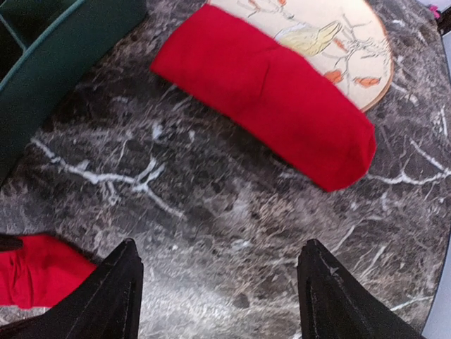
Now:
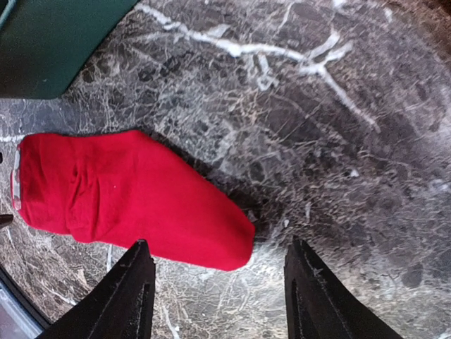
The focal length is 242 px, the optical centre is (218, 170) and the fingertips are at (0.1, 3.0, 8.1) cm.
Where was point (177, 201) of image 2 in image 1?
[78, 275]
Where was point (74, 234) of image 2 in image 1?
[18, 304]
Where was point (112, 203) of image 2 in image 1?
[40, 281]
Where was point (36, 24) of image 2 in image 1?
out of view
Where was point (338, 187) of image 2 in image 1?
[166, 256]
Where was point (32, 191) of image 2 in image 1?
out of view
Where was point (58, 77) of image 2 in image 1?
out of view
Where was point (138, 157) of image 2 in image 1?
[50, 250]
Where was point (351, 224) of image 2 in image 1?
[181, 277]
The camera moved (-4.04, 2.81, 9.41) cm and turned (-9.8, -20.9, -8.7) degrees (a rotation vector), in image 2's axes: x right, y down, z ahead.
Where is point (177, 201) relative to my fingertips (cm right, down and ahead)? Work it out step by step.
Same point in image 1: (78, 275)
Lens distortion: too large to triangulate
Depth by eye ~ 13.3 cm
Right of the camera = (x - centre x) * depth / focal length = (177 - 218) * 13.3 / 242 = -2.3 cm
Down from the camera = (y - centre y) * depth / focal length = (201 - 170) * 13.3 / 242 = 1.7 cm
Offset = (right, down, depth) - fingertips = (-2.3, 1.7, 13.3) - (0.1, 3.0, 8.1) = (-2.4, -1.3, 5.2) cm
Between the fingers? no
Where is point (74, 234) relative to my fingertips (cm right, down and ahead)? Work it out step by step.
Same point in image 1: (18, 304)
Lens distortion: too large to triangulate
Depth by eye ~ 15.1 cm
Right of the camera ~ -10.5 cm
Down from the camera ~ 4.7 cm
Offset = (right, down, depth) - fingertips = (-10.5, 4.7, 15.1) - (0.1, 3.0, 8.1) = (-10.6, 1.7, 7.0) cm
Between the fingers? no
